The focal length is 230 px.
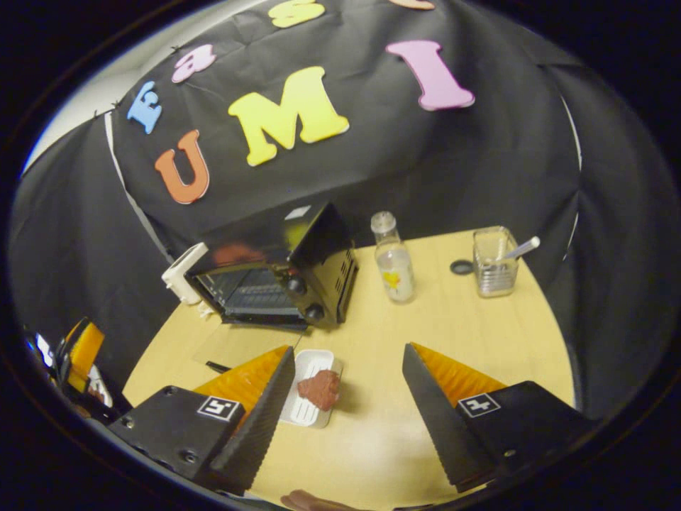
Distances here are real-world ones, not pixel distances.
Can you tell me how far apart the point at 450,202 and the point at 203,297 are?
0.766m

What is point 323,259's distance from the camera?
42.6 cm

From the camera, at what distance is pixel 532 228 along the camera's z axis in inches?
22.90

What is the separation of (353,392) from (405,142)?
2.221ft

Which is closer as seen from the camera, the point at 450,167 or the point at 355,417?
the point at 355,417

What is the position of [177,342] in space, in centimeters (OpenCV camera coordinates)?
(-55.8, 33.1, 57.4)

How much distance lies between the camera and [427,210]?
652 millimetres

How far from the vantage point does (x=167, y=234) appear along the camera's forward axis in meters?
0.827

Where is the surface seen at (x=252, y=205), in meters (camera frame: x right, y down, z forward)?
(-0.302, -0.195, 0.720)

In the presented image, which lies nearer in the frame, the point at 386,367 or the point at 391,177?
the point at 386,367

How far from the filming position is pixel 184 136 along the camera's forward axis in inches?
22.92

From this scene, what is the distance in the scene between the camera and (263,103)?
1.736ft

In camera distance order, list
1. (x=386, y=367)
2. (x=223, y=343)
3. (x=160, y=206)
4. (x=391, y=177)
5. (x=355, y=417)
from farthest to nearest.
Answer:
(x=160, y=206)
(x=391, y=177)
(x=223, y=343)
(x=386, y=367)
(x=355, y=417)

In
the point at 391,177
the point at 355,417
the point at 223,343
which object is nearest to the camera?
the point at 355,417

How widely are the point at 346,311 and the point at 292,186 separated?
1.513 feet

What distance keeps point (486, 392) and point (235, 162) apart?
2.727ft

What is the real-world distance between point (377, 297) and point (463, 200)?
438 mm

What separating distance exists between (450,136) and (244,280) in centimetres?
75.3

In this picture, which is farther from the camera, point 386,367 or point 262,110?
point 262,110

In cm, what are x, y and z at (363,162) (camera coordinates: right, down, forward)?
(6.6, -30.4, 60.6)

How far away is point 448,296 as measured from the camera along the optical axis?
16.13 inches

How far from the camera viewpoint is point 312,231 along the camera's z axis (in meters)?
0.414

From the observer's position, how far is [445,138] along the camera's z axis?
512 mm
